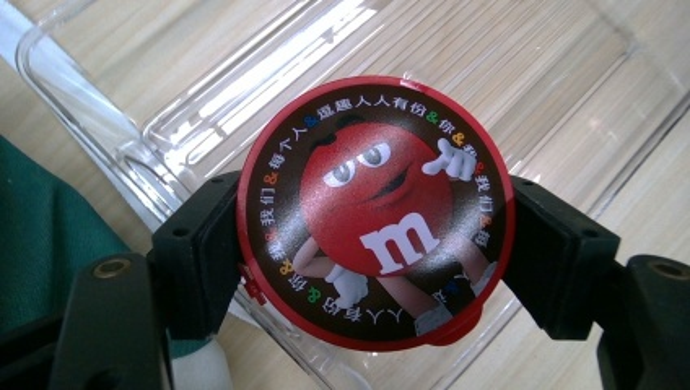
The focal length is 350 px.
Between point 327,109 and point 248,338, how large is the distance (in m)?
0.141

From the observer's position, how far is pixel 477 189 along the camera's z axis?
0.072 m

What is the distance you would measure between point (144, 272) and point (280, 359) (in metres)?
0.129

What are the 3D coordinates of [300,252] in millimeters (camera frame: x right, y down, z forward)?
(-9, 11, 70)

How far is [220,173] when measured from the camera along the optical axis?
182mm

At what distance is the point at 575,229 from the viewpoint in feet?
0.224

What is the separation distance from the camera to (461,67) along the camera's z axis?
204mm

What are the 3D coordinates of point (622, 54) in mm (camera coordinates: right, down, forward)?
(173, -88, 219)

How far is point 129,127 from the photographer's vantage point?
0.178 m

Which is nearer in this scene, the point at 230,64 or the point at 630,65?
the point at 230,64

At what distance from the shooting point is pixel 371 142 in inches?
2.79

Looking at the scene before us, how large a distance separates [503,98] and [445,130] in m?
0.157

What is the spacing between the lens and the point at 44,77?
0.176 m

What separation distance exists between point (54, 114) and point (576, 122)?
0.285 m

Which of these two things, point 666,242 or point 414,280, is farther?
point 666,242

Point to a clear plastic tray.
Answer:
[161,114]

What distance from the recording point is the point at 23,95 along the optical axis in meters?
0.174
